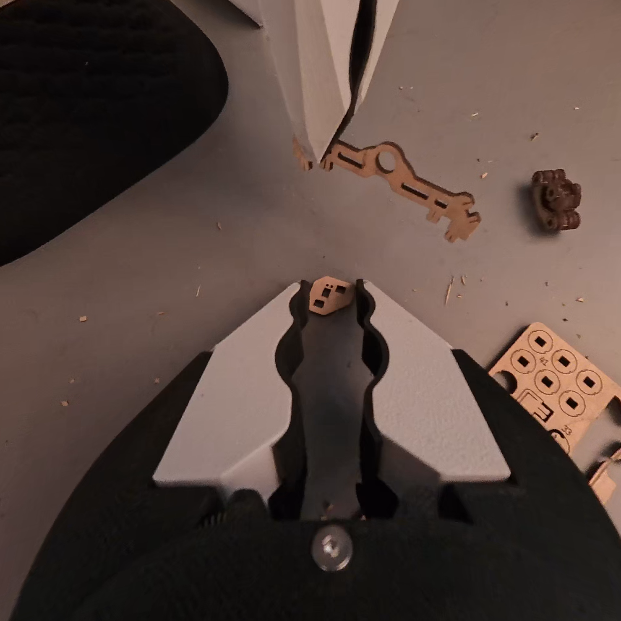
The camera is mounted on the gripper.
**Find the distance between the spot at pixel 58,177 and the camera.
A) 93 millimetres B) 167 millimetres**
B) 167 millimetres

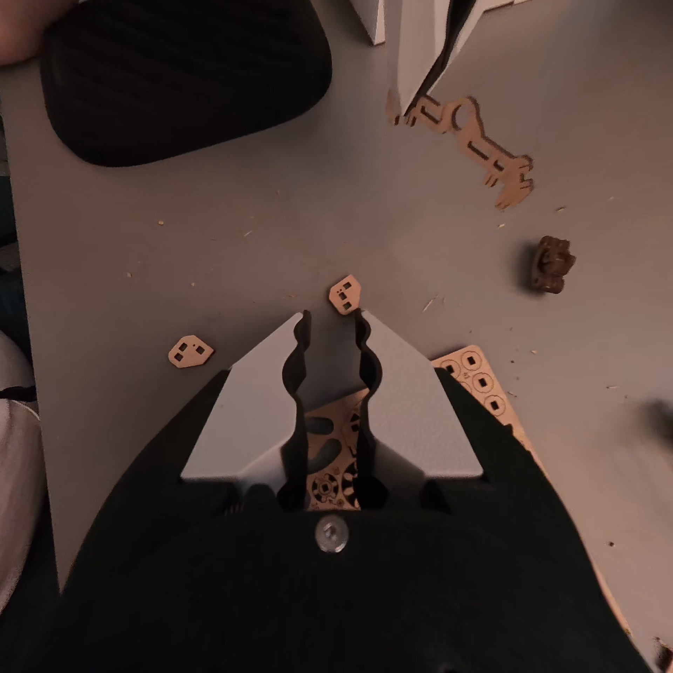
**Find the distance between the spot at pixel 18,496 and the camera.
A) 219 millimetres B) 142 millimetres C) 336 millimetres**
A) 219 millimetres

